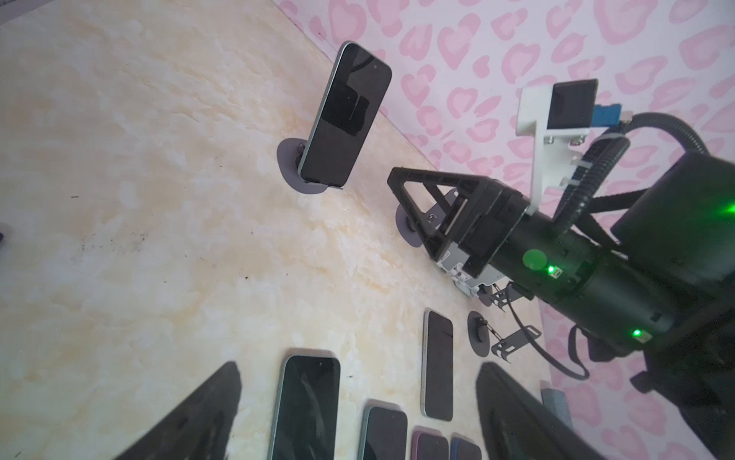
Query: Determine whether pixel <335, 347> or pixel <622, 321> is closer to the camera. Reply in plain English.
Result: Between pixel <335, 347> and pixel <622, 321>, the one more in the foreground is pixel <622, 321>.
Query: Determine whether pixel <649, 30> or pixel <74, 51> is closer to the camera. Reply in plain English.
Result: Between pixel <649, 30> and pixel <74, 51>, the one more in the foreground is pixel <74, 51>.
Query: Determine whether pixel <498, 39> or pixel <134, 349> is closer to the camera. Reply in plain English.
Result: Between pixel <498, 39> and pixel <134, 349>, the one more in the foreground is pixel <134, 349>.
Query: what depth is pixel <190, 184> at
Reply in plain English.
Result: Seen from the camera, pixel <190, 184> lies at a depth of 26.9 centimetres.
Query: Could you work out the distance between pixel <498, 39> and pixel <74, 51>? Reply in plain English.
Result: In the real scene, pixel <498, 39> and pixel <74, 51> are separated by 57.1 centimetres, point to point.
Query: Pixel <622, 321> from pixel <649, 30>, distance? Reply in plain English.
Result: The distance from pixel <622, 321> to pixel <649, 30> is 50.0 centimetres.
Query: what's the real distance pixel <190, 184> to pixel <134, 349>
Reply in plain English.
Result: The 3D distance between pixel <190, 184> and pixel <134, 349> comes to 14.8 centimetres.
